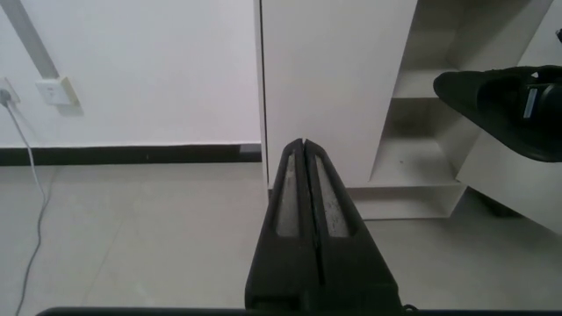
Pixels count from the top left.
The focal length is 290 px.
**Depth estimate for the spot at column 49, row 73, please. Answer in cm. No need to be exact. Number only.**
69

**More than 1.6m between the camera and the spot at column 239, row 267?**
no

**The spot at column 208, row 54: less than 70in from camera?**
yes

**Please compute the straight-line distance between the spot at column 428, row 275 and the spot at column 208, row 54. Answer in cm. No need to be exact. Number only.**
74

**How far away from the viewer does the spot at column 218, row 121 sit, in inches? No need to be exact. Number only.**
32

